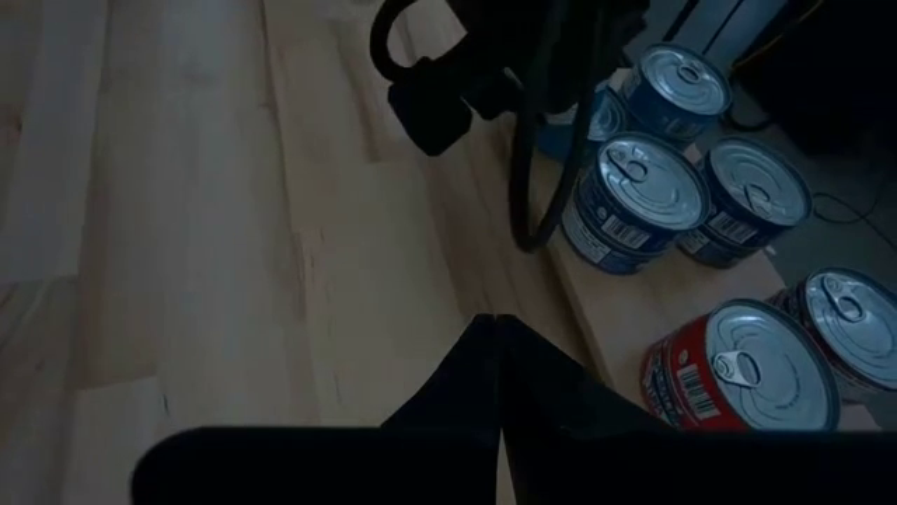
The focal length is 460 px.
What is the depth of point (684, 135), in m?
0.391
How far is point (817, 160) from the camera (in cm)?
200.1
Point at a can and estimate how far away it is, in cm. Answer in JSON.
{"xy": [751, 379], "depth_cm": 24.9}
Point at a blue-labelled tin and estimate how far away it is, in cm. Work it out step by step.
Position in the image: (639, 197)
Opposite edges: (599, 153), (679, 233)
Span in the image = sqrt((679 - 599)^2 + (233 - 153)^2) = 113 px
Physical span ≈ 7.6 cm
Distance from the camera = focal length * physical span / span in the image = 460 * 7.6 / 113 = 30.9 cm
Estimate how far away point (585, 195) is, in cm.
32.2
